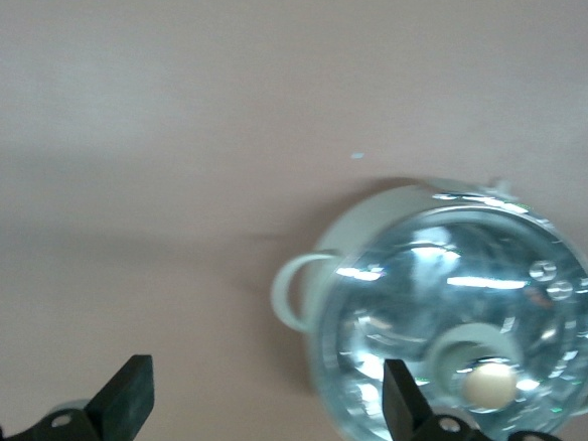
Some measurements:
From the viewpoint of this photo, the surface at x=556, y=366 is 33 cm away.
The surface at x=439, y=23 and the surface at x=117, y=426 are 44 cm apart.
Seen from the camera, the surface at x=117, y=426 lies at a depth of 12 cm.
For the surface at x=528, y=335 versus the surface at x=484, y=347, closer to the camera is the surface at x=484, y=347.
Along the optical axis, the surface at x=540, y=262 is offset behind the surface at x=396, y=382 by 19 cm.
